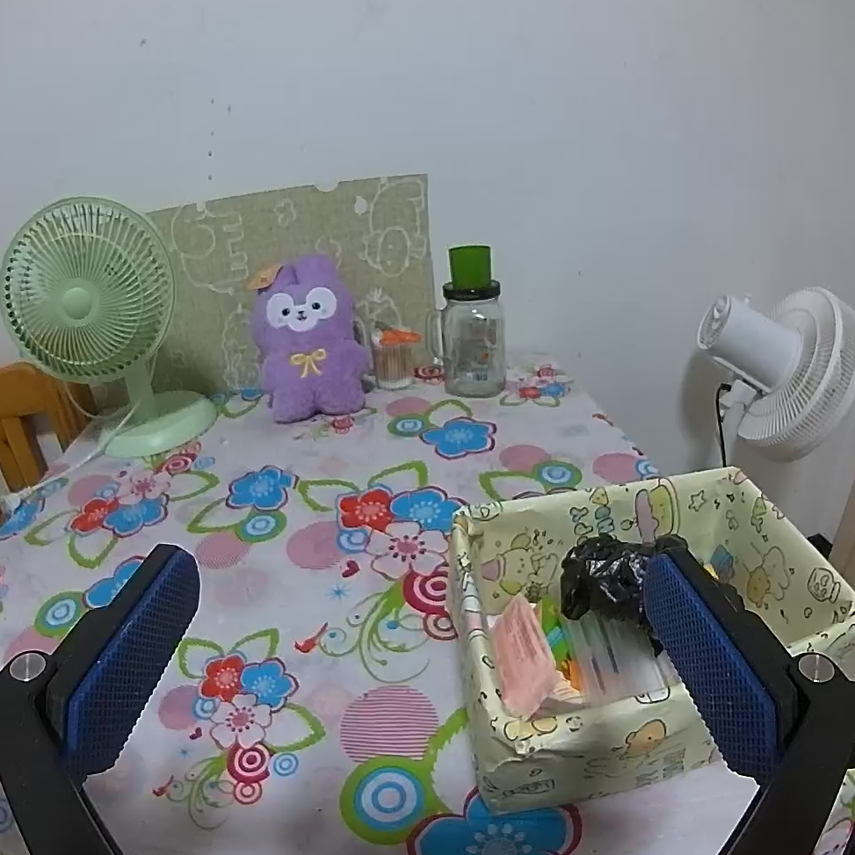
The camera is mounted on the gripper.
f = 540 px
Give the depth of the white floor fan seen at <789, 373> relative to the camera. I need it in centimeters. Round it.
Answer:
69
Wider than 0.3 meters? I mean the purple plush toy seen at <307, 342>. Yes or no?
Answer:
no
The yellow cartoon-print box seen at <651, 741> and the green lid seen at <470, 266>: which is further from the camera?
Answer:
green lid
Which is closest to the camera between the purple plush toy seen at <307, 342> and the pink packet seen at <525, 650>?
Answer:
pink packet
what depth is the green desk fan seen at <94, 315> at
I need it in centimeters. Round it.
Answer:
51
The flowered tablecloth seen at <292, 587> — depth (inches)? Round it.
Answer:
16
